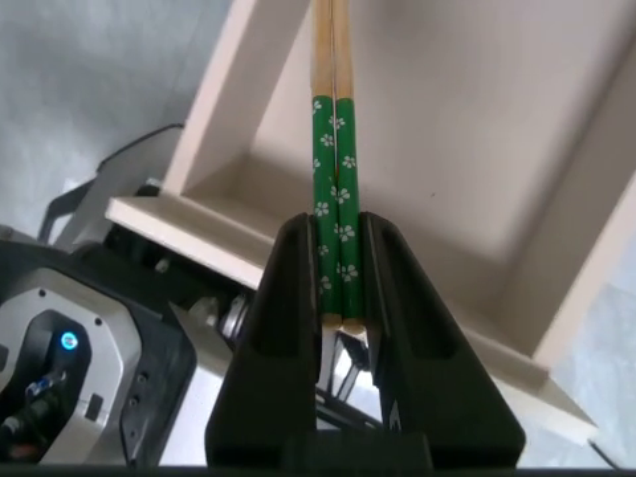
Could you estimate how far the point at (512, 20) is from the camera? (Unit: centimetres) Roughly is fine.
Roughly 44 cm from the viewpoint.

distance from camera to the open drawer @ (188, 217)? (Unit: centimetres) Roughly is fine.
Around 35 cm.

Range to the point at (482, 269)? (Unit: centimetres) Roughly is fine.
It's 48 cm away.

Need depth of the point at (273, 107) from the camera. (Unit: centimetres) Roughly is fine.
Close to 49 cm.

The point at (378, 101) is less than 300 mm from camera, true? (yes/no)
No.

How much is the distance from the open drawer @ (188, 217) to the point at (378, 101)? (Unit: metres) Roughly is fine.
roughly 0.25 m

